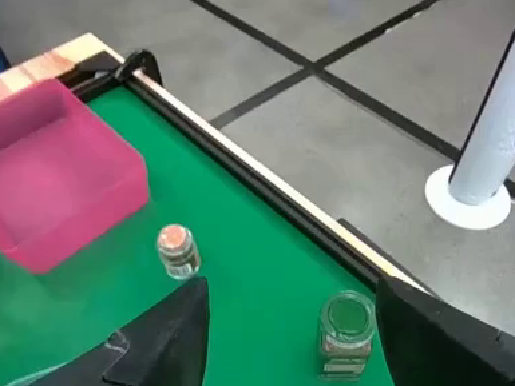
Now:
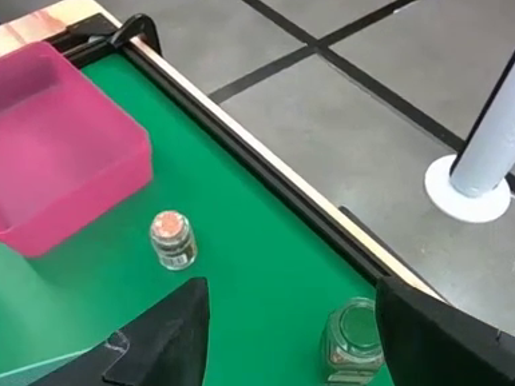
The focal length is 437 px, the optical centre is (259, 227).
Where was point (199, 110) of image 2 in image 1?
[200, 134]
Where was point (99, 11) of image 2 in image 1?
[104, 49]
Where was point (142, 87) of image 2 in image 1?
[145, 115]
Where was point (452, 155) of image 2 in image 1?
[450, 165]
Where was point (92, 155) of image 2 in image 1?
[102, 179]
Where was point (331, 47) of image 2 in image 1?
[326, 69]
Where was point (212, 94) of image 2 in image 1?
[213, 119]
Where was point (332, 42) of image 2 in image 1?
[327, 63]
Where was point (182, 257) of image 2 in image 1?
[187, 266]
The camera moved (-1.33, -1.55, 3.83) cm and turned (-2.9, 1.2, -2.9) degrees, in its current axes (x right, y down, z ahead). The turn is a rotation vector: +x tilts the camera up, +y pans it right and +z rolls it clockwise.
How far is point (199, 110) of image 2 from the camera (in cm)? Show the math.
Same point in image 1: (200, 134)
Lens distortion: small
Corrected for the turn = (200, 134) rotated by (2.9, -1.2, 2.9) degrees = (195, 107)
Shift in x = 195 − 199 = -4 px, too small to triangulate
Estimated depth ≈ 57.2 cm
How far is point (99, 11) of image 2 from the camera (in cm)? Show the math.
Same point in image 1: (104, 49)
Lens distortion: small
Corrected for the turn = (104, 49) rotated by (2.9, -1.2, 2.9) degrees = (100, 13)
Shift in y = 13 − 11 = 2 px, too small to triangulate
Estimated depth ≈ 70.7 cm
